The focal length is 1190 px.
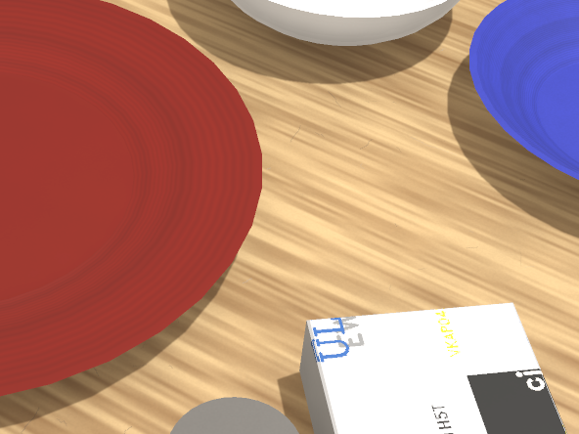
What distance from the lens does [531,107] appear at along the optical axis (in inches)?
19.36

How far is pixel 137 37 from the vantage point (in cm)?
49.0

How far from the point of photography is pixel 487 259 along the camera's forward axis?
1.424 feet

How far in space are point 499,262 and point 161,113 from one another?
0.463 feet

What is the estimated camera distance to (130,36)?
1.610 feet

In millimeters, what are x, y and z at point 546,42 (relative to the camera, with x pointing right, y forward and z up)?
(112, 517, 76)

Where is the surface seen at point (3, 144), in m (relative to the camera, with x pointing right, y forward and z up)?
(-0.109, 0.451, 0.028)

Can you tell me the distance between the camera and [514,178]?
1.534ft

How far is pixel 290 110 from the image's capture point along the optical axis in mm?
486

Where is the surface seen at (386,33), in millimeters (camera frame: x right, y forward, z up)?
(40, 488, 76)

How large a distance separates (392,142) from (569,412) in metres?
0.139

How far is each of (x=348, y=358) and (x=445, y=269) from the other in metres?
0.081

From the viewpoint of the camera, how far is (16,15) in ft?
1.629

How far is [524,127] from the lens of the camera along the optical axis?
471 millimetres

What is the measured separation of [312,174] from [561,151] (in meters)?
0.101

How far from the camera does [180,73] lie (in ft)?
1.562
